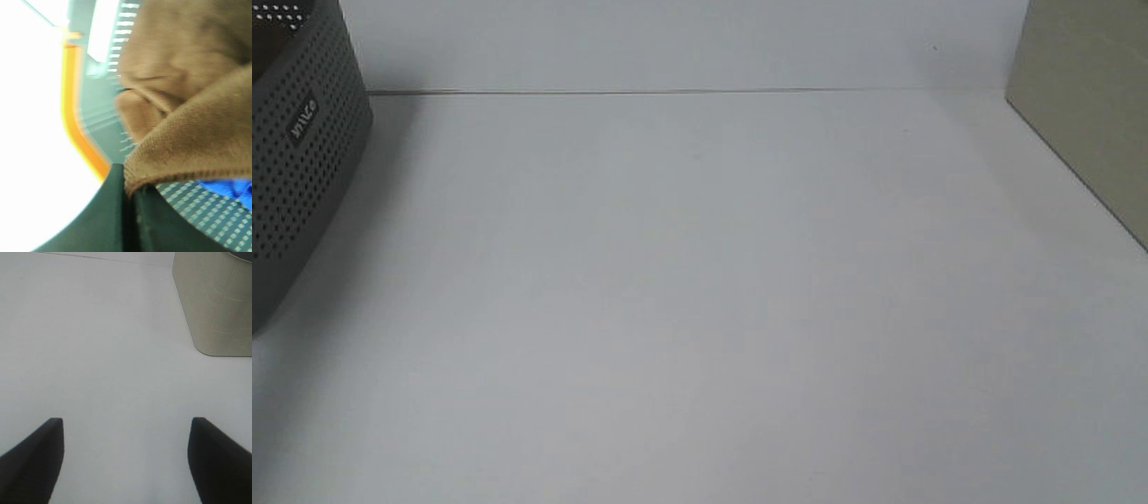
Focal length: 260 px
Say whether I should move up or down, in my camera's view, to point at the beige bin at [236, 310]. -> up
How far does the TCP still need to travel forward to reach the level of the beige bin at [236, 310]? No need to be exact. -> around 28 cm
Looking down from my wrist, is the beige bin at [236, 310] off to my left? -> no
